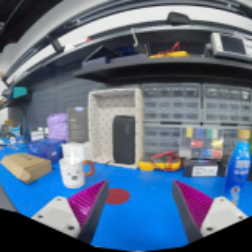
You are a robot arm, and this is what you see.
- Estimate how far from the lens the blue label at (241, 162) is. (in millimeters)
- approximately 196 millimeters
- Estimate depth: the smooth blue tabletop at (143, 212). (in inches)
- approximately 11.3 inches
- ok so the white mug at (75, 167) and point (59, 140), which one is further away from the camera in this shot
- point (59, 140)
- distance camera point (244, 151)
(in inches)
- approximately 7.8 inches
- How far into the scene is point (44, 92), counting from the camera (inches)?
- approximately 46.1 inches
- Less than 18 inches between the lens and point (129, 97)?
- no
